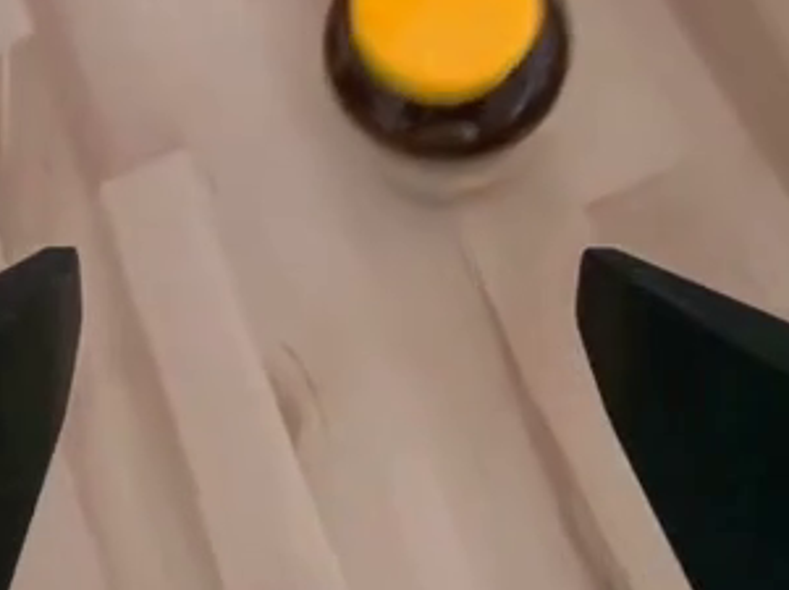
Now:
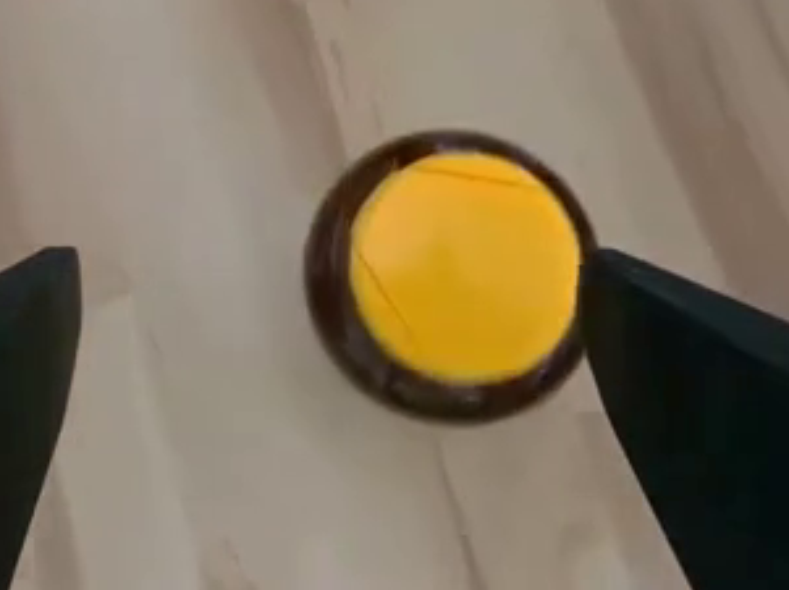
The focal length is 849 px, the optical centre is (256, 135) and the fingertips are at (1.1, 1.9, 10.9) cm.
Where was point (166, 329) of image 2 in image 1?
[218, 163]
